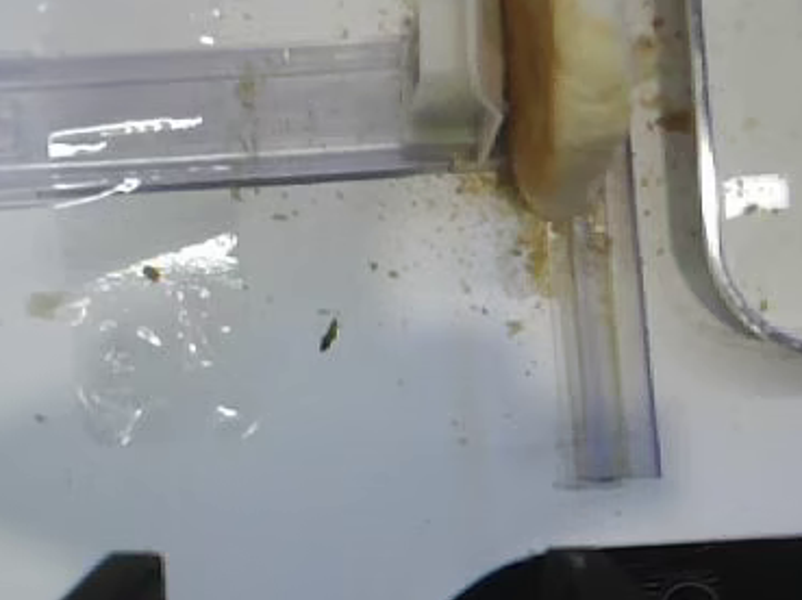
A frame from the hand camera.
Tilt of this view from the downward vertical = 9°
